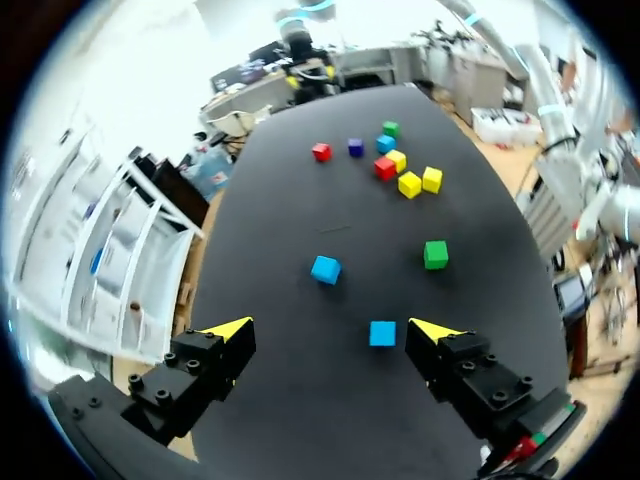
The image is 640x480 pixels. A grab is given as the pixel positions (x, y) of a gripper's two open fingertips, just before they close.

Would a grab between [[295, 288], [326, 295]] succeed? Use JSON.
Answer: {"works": false, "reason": "misses"}

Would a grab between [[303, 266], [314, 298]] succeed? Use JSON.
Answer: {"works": false, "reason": "slips"}

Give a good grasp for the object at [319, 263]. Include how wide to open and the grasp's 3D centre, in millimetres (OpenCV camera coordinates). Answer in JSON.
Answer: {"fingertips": [[310, 265], [348, 281]], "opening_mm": 69, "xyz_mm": [-2, 44, 322]}

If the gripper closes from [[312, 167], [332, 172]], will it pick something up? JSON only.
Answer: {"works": false, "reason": "misses"}

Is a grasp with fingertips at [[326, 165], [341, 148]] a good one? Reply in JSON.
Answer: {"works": false, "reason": "misses"}

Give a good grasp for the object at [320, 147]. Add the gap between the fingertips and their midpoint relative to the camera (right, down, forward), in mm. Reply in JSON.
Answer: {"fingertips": [[315, 164], [330, 146]], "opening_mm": 76, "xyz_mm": [-16, -218, 481]}

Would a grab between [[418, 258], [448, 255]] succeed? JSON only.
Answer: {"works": true}

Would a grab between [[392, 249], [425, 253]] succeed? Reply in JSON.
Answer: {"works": false, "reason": "finger_hits_object"}

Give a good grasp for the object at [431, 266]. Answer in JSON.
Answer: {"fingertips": [[417, 259], [450, 257]]}

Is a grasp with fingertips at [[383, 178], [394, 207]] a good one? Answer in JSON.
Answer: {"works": false, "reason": "misses"}

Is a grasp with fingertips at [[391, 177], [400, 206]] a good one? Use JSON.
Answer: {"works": false, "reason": "slips"}

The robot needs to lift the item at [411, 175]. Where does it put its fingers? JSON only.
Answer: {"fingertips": [[395, 181], [420, 200]]}

